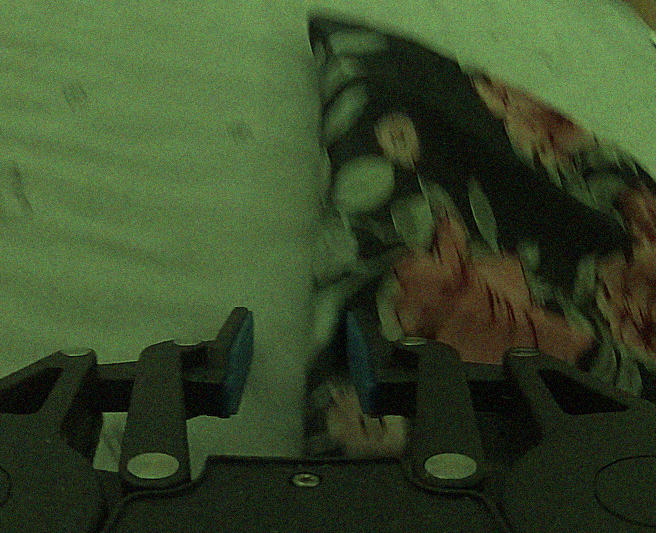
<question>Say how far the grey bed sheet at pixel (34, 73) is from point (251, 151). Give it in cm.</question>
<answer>Approx. 12.3 cm.</answer>
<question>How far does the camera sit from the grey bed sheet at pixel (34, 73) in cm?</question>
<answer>Approx. 21.6 cm.</answer>
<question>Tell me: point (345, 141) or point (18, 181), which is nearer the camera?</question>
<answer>Point (18, 181).</answer>
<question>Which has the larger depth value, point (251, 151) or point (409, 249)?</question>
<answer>Point (251, 151).</answer>
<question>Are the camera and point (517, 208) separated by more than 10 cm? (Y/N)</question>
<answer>Y.</answer>
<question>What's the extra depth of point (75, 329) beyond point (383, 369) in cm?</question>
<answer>Approx. 5.5 cm.</answer>
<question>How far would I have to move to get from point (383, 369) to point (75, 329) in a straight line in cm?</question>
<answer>Approx. 11.1 cm.</answer>
